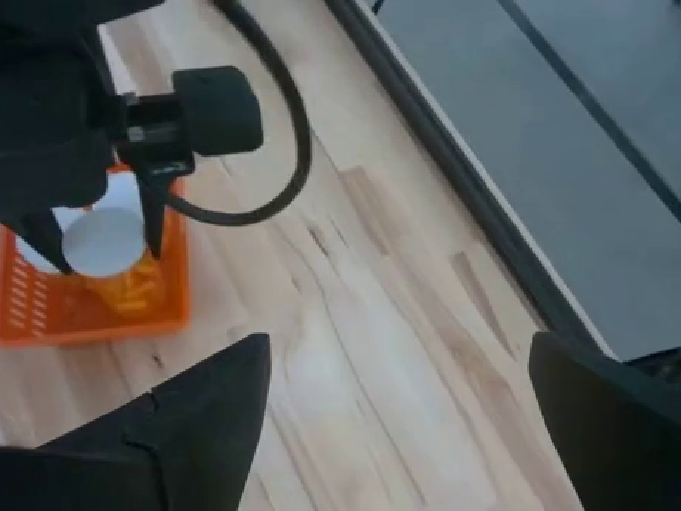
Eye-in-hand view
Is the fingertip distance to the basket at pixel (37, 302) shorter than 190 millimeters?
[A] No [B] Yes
A
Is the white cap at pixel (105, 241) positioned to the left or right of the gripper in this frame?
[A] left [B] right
A
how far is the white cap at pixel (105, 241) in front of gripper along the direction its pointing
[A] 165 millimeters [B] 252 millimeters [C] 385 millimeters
A
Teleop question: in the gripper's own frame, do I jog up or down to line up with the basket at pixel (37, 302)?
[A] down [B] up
A
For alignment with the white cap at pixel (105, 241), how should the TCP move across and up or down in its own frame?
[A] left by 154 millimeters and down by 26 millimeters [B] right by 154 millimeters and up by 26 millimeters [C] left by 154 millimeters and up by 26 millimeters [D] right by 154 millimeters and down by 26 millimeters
A
